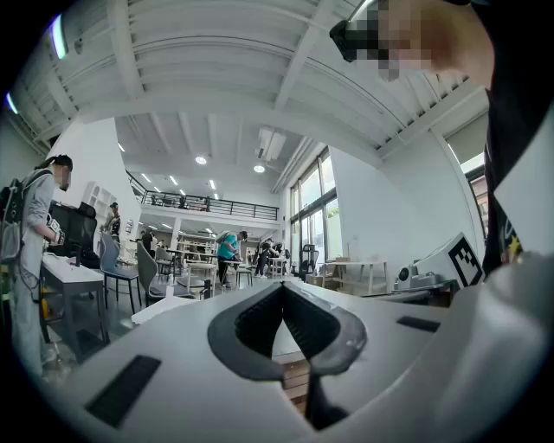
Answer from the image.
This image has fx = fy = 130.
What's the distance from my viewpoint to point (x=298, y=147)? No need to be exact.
436cm
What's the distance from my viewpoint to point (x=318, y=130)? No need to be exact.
142cm
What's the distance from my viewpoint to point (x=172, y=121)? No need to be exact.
372cm
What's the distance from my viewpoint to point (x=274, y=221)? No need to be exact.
662cm
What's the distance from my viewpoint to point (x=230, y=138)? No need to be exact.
505cm
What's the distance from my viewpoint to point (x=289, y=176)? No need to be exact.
587cm
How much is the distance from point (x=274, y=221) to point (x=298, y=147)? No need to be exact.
367cm
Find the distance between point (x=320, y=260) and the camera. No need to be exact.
368cm
